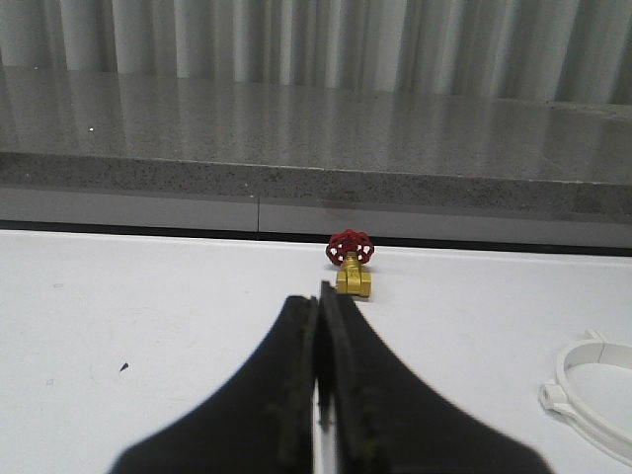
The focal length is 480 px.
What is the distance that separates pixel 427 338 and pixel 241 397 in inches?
15.17

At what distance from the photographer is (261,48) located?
101.6cm

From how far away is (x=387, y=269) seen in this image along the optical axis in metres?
0.544

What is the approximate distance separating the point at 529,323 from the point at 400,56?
0.709 meters

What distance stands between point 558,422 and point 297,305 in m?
0.321

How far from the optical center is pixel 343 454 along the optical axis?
67mm

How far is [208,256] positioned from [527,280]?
355 millimetres

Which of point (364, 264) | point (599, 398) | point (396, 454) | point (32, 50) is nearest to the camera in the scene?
point (396, 454)

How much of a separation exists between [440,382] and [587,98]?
947mm

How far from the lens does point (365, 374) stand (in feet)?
0.265

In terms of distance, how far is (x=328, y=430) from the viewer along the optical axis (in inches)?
3.73

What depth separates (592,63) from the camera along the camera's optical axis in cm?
106.0

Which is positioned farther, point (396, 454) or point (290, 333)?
point (290, 333)

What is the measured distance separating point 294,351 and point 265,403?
2.1 centimetres

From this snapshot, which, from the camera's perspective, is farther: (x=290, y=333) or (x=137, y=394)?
(x=137, y=394)

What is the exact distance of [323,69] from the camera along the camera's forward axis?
1.037m

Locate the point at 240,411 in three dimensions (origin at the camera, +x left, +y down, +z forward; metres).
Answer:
(0.011, 0.028, 0.069)

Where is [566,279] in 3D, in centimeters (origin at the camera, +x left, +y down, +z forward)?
(-27.6, 7.2, 54.0)

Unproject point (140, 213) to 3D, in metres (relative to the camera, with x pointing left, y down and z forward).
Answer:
(0.211, -0.002, 0.583)

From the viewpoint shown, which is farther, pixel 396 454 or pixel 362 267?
pixel 362 267

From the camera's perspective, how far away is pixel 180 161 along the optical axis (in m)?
0.548

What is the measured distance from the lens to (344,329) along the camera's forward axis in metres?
0.102

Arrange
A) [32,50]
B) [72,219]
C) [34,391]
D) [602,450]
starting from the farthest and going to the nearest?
[32,50], [72,219], [34,391], [602,450]
